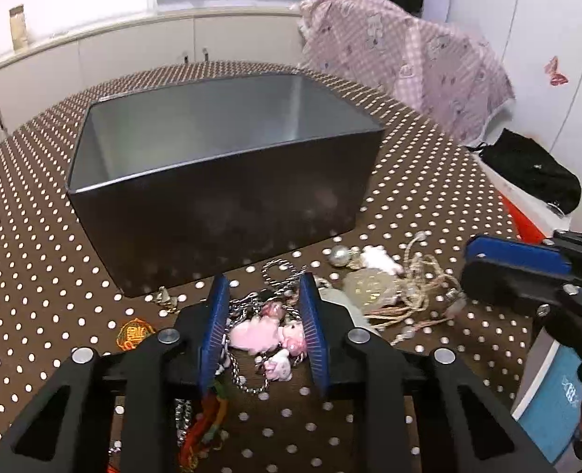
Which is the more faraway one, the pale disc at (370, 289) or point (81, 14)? point (81, 14)
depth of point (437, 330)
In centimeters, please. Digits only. 13.4
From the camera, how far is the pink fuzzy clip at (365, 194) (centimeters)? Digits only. can't see any pink fuzzy clip
